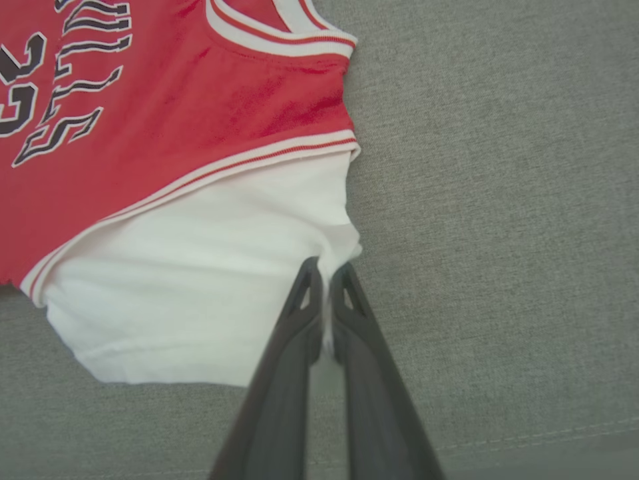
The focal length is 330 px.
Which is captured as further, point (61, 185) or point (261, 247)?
point (61, 185)

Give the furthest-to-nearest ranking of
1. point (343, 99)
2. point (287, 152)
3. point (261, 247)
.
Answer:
point (343, 99), point (287, 152), point (261, 247)

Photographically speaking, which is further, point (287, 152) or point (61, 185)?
point (61, 185)

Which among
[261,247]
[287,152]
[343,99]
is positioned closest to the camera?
[261,247]

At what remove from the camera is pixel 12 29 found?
229 millimetres

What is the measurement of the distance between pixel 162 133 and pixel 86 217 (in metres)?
0.059

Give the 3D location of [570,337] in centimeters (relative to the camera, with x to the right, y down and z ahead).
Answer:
(11.2, 4.3, 14.5)

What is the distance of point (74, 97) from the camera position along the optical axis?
0.193 m

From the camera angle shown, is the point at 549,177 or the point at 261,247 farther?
the point at 549,177

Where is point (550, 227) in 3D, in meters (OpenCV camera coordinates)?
(0.107, -0.006, 0.153)

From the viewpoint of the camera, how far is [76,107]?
191 mm

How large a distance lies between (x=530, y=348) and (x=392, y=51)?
0.541 feet

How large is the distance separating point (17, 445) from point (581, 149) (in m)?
0.340

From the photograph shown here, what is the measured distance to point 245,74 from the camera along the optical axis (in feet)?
0.582

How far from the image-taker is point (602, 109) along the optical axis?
15.9cm

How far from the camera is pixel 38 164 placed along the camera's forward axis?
188mm

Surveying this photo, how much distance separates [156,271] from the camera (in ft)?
0.453

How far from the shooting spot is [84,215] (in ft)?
0.539

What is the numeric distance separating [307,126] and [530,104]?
0.368 ft

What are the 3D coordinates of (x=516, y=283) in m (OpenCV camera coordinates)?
(0.090, 0.020, 0.151)

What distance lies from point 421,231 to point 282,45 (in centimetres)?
12.5

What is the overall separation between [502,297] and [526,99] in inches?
3.95

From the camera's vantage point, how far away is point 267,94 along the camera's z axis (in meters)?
0.173
